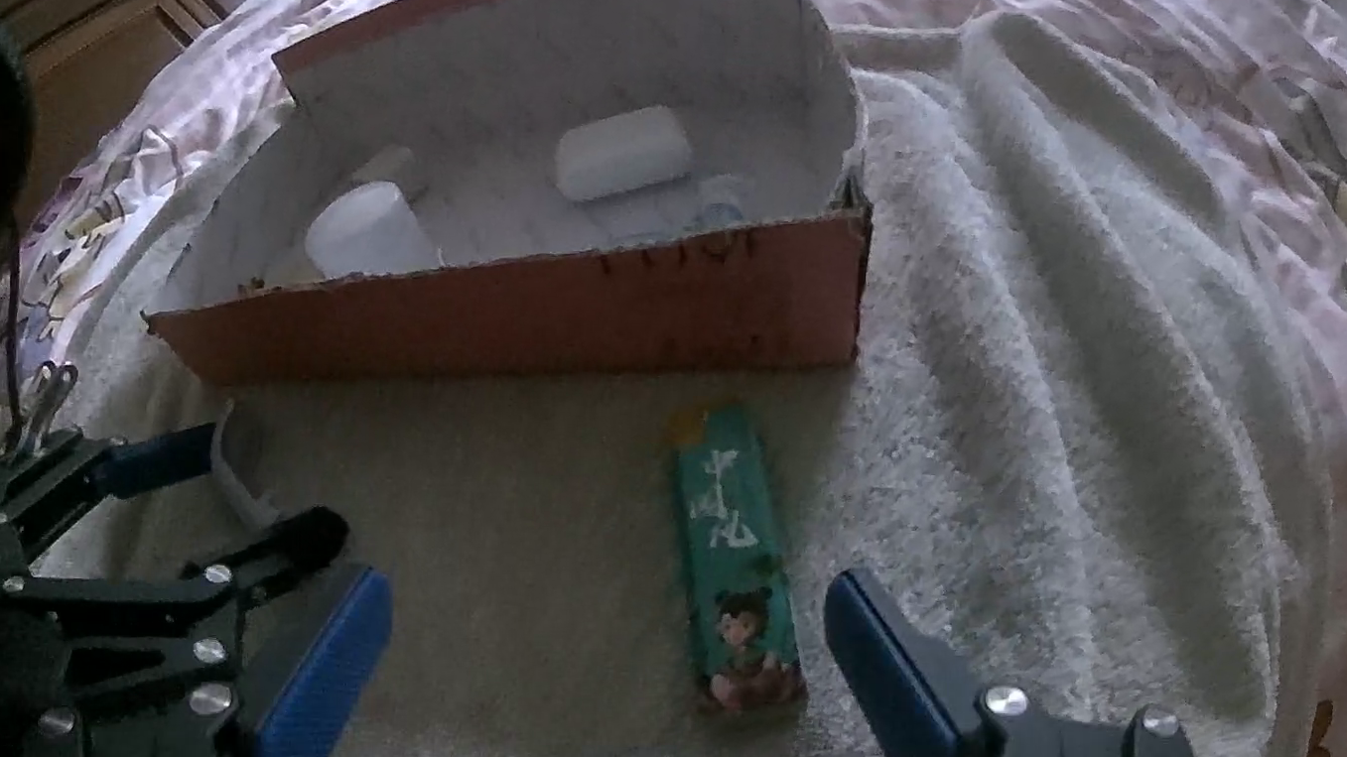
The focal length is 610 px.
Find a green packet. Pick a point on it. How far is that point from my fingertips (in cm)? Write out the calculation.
Where the fingertips would meet: at (608, 574), depth ≈ 12.9 cm
Green packet: at (741, 622), depth ≈ 12.1 cm
Ahead = object depth - fingertip depth = 12.1 - 12.9 = -0.8 cm
Right of the fingertips ≈ 2.8 cm
Down from the fingertips ≈ 0.9 cm
Total distance = sqrt(ahead^2 + right^2 + down^2) = sqrt((-0.8)^2 + 2.8^2 + 0.9^2) = 3.0 cm
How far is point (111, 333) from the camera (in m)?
0.289
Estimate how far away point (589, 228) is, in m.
0.226
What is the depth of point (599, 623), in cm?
13.9
